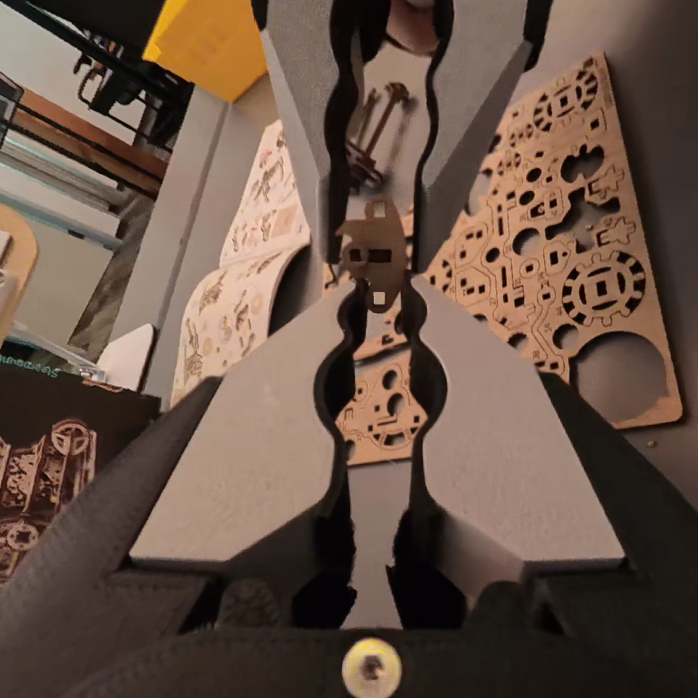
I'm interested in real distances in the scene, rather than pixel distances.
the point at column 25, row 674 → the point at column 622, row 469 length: 3.1 inches
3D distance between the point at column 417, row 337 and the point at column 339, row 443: 1.3 inches
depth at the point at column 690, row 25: 7.0 inches
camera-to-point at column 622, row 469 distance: 2.9 inches
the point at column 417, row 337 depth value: 4.1 inches
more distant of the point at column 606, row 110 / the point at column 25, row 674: the point at column 606, row 110
